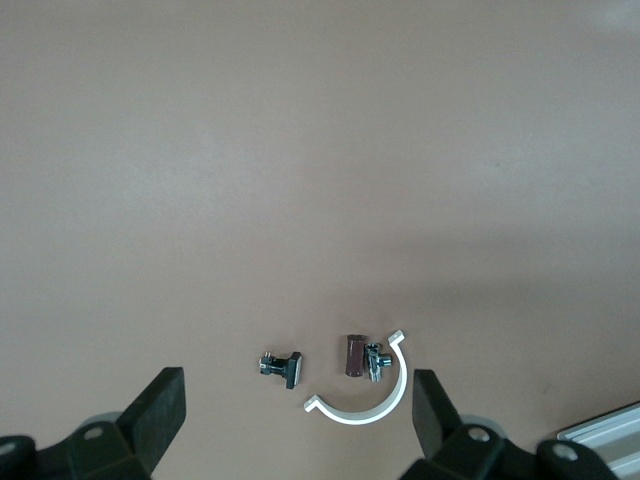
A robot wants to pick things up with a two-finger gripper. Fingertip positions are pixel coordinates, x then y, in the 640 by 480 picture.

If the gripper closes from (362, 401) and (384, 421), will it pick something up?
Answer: Yes

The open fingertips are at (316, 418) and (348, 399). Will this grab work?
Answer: Yes

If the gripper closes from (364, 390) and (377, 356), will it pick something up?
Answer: No

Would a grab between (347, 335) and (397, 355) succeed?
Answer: No

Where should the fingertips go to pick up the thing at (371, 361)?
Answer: [[343, 337], [383, 373]]

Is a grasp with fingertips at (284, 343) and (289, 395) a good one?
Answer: Yes

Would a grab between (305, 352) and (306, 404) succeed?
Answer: No

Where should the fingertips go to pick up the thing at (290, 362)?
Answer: [[280, 352], [283, 389]]

